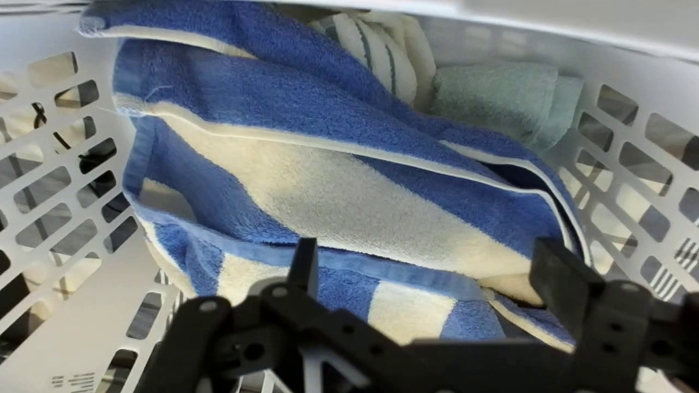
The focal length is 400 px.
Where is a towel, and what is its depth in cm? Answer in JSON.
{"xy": [285, 153], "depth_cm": 28.4}
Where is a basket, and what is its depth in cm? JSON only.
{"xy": [625, 161], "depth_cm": 33.2}
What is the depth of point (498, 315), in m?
0.347
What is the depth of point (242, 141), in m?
0.289
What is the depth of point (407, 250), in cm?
29.8
